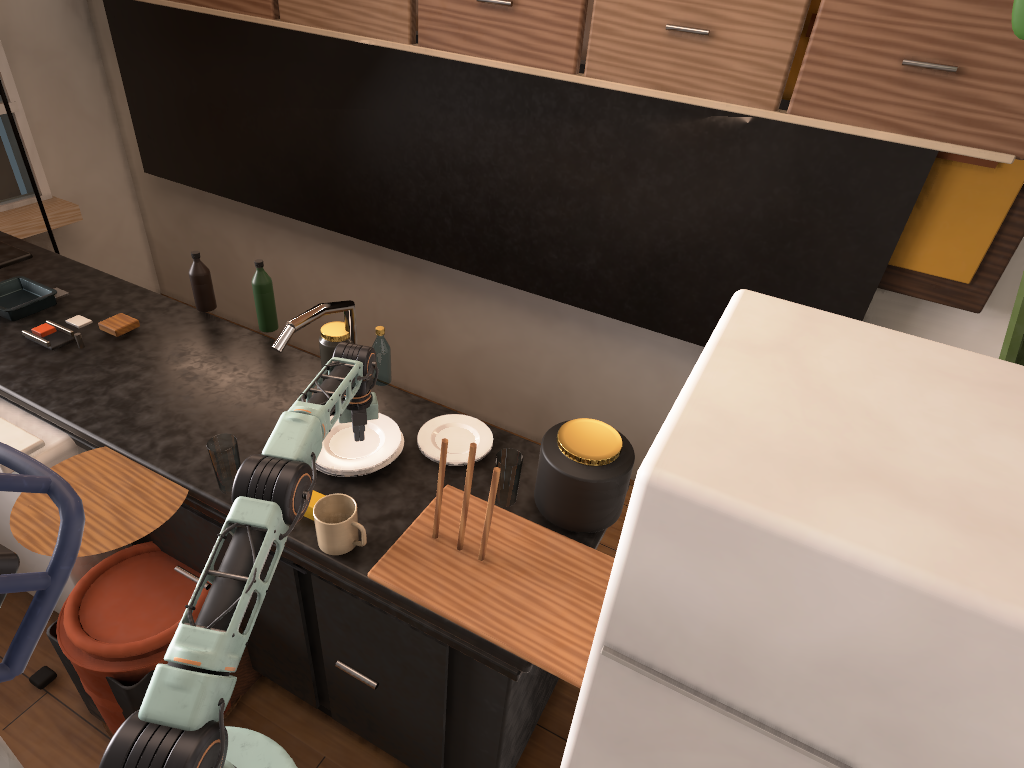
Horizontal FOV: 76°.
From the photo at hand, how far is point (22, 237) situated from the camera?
314.2 centimetres

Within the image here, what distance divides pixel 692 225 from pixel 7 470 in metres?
2.219

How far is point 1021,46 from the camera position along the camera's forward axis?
59.61 inches

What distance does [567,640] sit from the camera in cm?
139.8

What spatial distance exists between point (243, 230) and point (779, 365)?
328.9 centimetres

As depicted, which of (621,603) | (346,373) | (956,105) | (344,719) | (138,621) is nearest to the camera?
(621,603)

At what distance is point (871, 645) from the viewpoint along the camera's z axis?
2.518 feet

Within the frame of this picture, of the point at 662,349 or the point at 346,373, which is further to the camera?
the point at 662,349

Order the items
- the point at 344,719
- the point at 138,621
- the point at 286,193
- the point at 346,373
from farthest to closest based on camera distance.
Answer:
the point at 286,193 → the point at 344,719 → the point at 138,621 → the point at 346,373

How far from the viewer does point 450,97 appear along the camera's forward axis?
98.54 inches

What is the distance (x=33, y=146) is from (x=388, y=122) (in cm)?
192.2

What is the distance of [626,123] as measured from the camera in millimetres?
2246

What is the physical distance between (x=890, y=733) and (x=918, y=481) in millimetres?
318

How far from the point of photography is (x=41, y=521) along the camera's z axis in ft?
5.176

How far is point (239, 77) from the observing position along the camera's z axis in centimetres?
293.1

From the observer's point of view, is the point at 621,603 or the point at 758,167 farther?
the point at 758,167

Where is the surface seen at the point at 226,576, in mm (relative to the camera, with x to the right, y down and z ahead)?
(-432, 292, 990)

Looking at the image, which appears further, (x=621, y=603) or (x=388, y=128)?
(x=388, y=128)

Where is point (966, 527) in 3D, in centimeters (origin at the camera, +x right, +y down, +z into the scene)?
(53.3, 16.8, 76.6)

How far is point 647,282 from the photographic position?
249.8 cm

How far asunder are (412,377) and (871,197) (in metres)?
2.306

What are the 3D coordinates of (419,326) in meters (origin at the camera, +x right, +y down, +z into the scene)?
(-0.471, -0.293, 3.328)

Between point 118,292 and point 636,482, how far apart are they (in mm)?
2366
